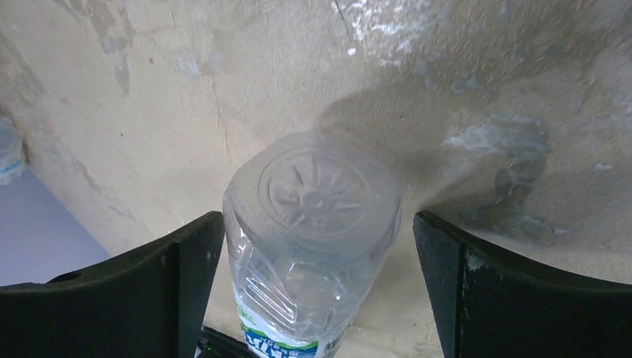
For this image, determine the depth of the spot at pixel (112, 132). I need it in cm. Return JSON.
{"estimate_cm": 28.2}

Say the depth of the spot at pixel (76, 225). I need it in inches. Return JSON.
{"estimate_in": 25.3}

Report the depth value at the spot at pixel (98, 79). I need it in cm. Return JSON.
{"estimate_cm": 23.8}

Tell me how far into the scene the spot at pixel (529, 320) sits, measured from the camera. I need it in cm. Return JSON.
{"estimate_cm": 6.8}

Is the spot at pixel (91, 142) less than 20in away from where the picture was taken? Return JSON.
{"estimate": true}

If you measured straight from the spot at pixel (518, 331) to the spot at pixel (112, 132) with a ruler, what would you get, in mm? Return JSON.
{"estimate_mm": 320}

